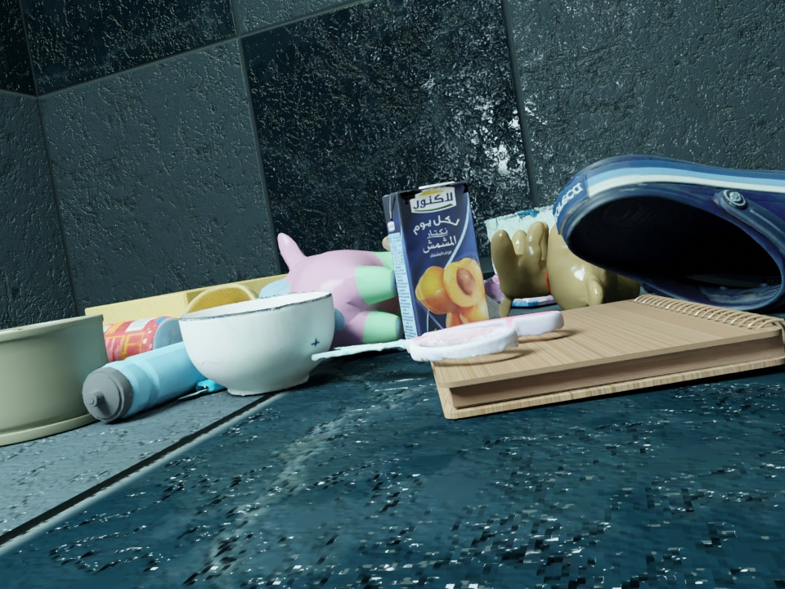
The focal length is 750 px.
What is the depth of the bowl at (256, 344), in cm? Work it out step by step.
Endpoints: (186, 353), (334, 328)
True size ~ 11.0 cm
Size in the image = sqrt((334 - 186)**2 + (353 - 328)**2) = 150 px
Depth = focal length * true size / size in the image = 750 * 11.0 / 150 = 55.0 cm
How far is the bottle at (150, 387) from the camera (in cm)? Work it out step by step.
Endpoints: (83, 404), (191, 361)
True size ~ 8.5 cm
Size in the image = sqrt((191 - 83)**2 + (404 - 361)**2) = 116 px
Depth = focal length * true size / size in the image = 750 * 8.5 / 116 = 55.0 cm
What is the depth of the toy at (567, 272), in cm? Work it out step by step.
Endpoints: (499, 304), (640, 286)
True size ~ 12.2 cm
Size in the image = sqrt((640 - 499)**2 + (304 - 286)**2) = 142 px
Depth = focal length * true size / size in the image = 750 * 12.2 / 142 = 64.4 cm
